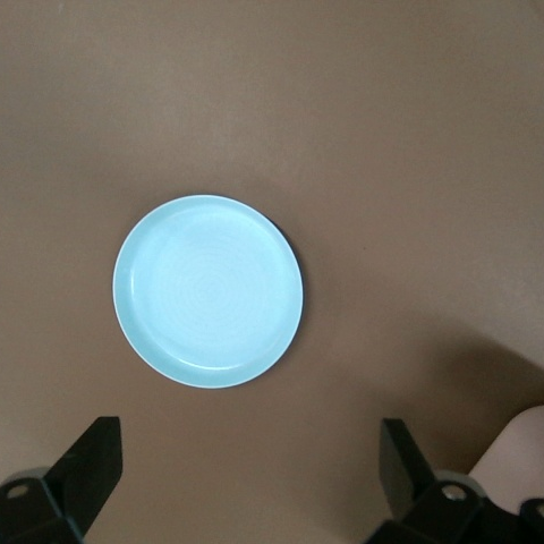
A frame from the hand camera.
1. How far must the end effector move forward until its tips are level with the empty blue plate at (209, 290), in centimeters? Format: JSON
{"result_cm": 27.2}
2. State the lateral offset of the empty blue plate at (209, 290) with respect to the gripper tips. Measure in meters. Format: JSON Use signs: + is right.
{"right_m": -0.058}
